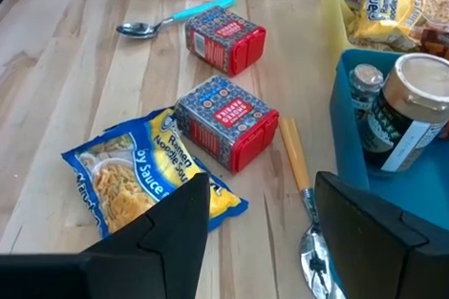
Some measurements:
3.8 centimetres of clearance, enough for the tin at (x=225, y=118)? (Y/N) N
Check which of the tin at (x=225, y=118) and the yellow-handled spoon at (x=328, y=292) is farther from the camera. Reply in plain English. The tin is the more distant one.
